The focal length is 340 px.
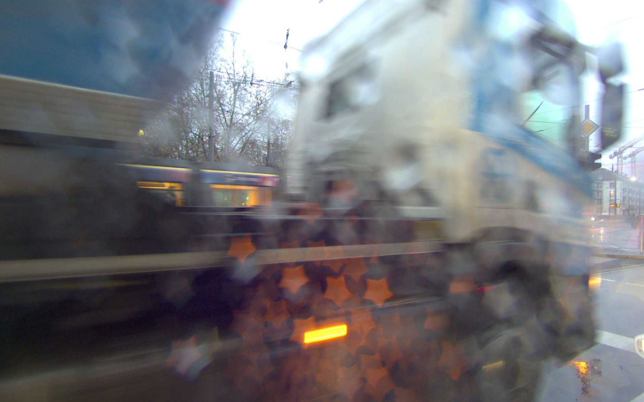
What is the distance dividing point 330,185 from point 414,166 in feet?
2.82

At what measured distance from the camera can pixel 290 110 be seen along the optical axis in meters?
3.07

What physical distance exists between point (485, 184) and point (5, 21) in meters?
2.20

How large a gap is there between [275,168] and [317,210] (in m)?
0.77

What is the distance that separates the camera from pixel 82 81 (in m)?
1.48

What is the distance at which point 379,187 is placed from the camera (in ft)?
6.23

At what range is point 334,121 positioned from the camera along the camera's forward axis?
93.4 inches

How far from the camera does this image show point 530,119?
2037mm

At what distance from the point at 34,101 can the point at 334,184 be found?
1.64 meters

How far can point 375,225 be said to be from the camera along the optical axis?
6.92 ft

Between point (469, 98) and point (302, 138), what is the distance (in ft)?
4.46

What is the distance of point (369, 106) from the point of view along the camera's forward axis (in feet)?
6.67

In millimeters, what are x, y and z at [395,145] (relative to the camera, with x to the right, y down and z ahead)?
(381, -273, 1730)

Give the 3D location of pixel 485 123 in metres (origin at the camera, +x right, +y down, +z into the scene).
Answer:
(0.95, -0.44, 1.95)

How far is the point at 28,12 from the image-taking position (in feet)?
3.72

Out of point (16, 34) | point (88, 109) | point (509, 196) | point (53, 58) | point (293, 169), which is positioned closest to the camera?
point (16, 34)

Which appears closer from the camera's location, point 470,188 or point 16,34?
point 16,34

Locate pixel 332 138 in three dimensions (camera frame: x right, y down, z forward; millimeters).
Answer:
(79, -416, 2335)

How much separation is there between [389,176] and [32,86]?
4.93 feet

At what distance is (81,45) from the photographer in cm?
121

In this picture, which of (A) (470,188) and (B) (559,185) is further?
(B) (559,185)

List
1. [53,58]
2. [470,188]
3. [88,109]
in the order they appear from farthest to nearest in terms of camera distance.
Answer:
[470,188] > [88,109] > [53,58]

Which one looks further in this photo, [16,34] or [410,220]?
[410,220]
